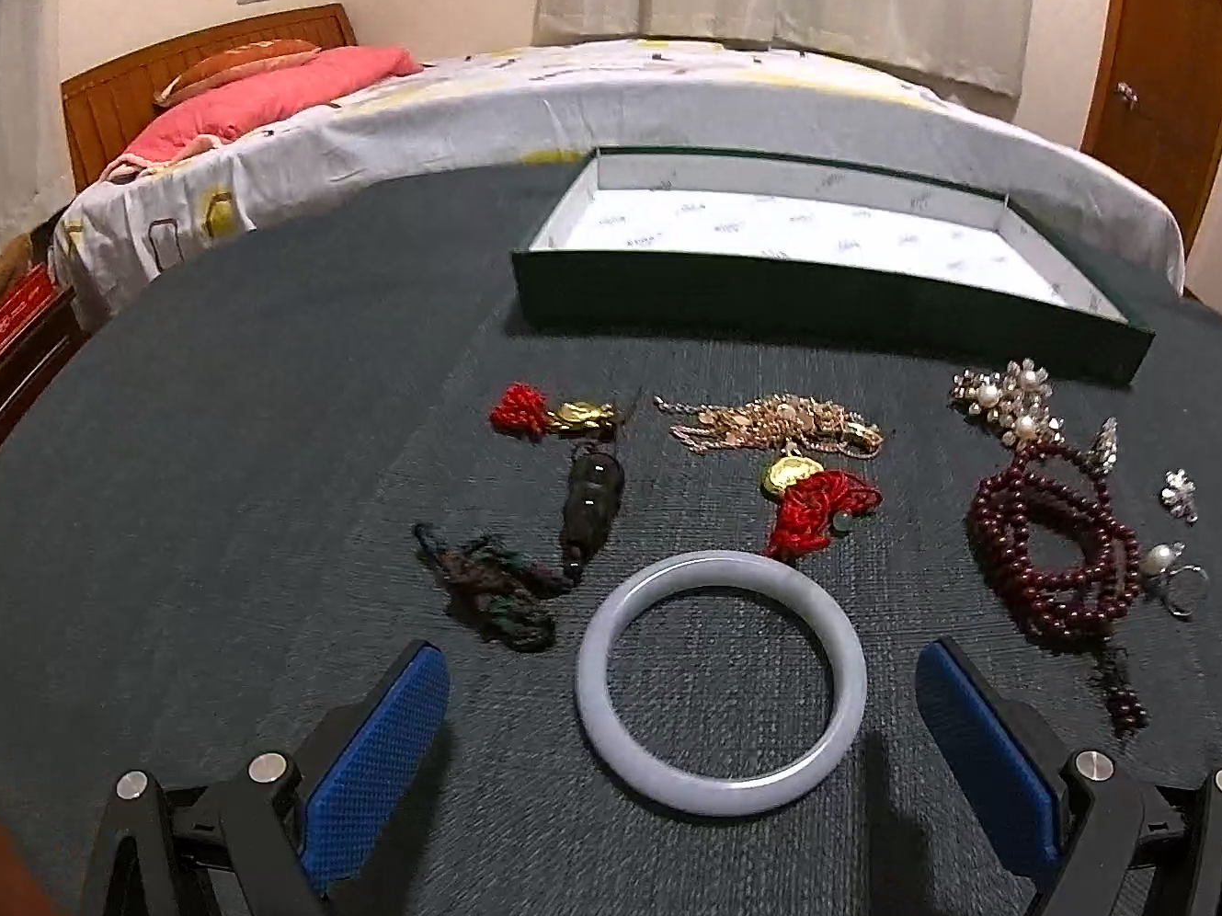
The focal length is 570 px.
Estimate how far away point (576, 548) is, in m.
0.15
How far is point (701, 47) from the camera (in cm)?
129.5
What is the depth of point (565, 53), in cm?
106.1
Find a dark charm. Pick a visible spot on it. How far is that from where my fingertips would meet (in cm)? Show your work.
Where the fingertips would meet: at (683, 637), depth ~ 13.1 cm
Dark charm: at (593, 489), depth ~ 15.9 cm
Ahead = object depth - fingertip depth = 15.9 - 13.1 = 2.8 cm
Right of the fingertips ~ -2.5 cm
Down from the fingertips ~ -3.5 cm
Total distance = sqrt(ahead**2 + right**2 + down**2) = sqrt(2.8**2 + (-2.5)**2 + (-3.5)**2) = 5.1 cm
